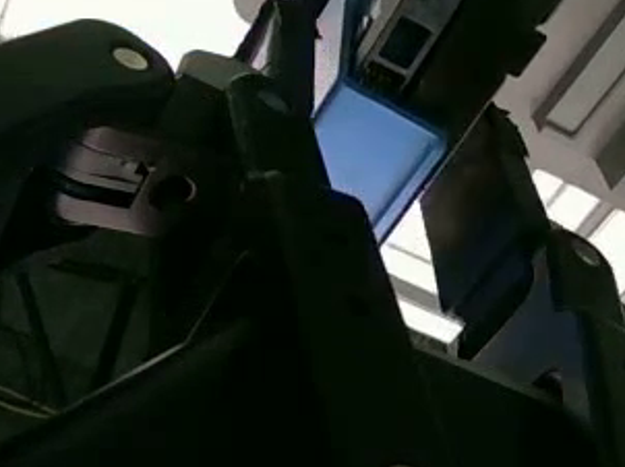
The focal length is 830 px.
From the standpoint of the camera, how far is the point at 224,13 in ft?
0.949

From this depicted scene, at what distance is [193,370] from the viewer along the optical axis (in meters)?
0.078

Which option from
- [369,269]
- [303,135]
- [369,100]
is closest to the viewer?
[369,269]

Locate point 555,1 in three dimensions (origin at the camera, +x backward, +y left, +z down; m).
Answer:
(-0.125, -0.038, -0.036)

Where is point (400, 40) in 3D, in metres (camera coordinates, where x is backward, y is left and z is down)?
(-0.129, -0.014, -0.031)

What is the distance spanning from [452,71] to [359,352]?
2.74 inches

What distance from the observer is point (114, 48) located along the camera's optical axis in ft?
0.343

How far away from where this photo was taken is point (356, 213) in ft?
0.310

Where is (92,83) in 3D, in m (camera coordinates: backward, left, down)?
(-0.096, 0.026, -0.018)

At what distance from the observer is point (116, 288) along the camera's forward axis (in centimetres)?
139.6

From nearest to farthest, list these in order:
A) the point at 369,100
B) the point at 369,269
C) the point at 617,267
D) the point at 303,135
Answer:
the point at 369,269, the point at 303,135, the point at 369,100, the point at 617,267

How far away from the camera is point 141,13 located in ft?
0.953

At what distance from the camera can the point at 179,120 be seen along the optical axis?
0.107 metres

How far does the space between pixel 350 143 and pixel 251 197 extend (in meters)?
0.044

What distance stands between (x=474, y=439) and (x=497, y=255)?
4.9cm

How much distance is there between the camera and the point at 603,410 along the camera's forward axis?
0.087m

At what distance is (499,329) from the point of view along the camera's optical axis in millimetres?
121

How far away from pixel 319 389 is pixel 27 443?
0.077 ft

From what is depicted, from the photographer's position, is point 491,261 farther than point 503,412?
Yes

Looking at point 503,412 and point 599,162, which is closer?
point 503,412

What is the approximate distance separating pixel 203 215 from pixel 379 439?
0.048m

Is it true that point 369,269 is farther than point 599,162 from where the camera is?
No
